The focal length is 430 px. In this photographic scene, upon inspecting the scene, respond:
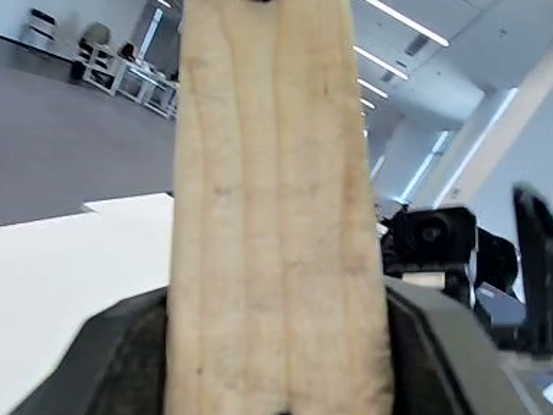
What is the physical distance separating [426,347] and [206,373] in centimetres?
3.7

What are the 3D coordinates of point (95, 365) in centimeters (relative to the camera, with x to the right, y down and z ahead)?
(-2.6, 2.3, 5.9)

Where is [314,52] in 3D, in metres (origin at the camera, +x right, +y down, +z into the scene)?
(0.008, -0.032, 0.098)

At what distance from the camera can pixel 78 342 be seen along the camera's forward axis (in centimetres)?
6.4

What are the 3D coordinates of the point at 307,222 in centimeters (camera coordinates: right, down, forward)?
(0.6, 0.3, 8.4)

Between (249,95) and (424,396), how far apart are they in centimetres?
6.6

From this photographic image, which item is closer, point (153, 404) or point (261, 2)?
point (153, 404)

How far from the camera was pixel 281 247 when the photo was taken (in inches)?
3.25

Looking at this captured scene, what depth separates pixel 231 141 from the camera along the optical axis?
0.091 m

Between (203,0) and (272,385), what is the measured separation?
3.26 inches

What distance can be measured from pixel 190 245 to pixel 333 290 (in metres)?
0.028

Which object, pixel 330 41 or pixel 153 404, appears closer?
pixel 153 404

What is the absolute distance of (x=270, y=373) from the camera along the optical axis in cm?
7.3

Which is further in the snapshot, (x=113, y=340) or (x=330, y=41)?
(x=330, y=41)

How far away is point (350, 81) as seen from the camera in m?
0.096

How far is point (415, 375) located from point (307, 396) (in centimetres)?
1.8

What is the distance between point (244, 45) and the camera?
0.325ft

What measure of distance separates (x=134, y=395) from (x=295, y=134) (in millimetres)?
58

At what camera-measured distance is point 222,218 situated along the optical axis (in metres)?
0.085

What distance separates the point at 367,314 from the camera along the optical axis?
0.076 meters

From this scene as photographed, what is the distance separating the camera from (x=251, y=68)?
9.7cm
